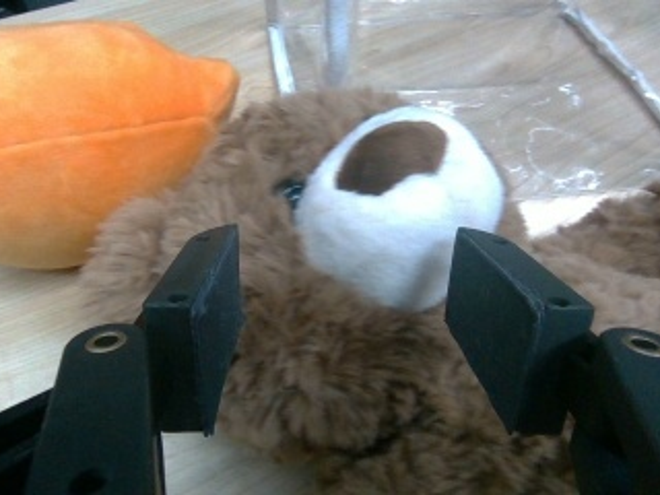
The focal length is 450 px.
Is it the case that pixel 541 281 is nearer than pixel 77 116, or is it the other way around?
pixel 541 281

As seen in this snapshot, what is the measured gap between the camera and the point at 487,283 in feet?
0.29

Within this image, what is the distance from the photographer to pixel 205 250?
0.09m

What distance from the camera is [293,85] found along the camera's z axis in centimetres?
31.2

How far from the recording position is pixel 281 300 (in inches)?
5.07

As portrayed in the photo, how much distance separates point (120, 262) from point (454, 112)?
0.24 m

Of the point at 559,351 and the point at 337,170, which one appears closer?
the point at 559,351

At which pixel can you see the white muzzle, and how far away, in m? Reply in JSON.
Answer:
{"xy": [399, 207], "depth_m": 0.122}

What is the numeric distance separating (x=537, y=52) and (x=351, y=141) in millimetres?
287

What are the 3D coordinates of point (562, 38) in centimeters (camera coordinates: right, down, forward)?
(18.1, -16.4, 35.8)

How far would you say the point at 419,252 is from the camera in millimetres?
122

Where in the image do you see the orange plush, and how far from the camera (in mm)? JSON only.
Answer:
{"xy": [34, 133], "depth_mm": 152}

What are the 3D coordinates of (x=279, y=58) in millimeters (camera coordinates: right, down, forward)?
(-38, -139, 329)

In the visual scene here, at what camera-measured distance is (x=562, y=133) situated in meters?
0.30

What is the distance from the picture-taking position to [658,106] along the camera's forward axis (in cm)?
31.8

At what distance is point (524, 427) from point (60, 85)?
176 mm

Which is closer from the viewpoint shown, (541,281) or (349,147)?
(541,281)

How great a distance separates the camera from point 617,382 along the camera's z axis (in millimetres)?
62

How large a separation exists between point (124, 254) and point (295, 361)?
0.237ft
